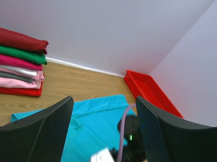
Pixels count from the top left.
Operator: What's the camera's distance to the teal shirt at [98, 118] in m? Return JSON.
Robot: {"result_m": 0.617}
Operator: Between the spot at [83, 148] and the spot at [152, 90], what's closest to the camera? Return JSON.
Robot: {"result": "spot at [83, 148]"}
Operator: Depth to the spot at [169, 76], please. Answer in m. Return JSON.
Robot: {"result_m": 1.013}
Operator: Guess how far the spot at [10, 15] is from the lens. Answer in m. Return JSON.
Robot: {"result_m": 0.570}
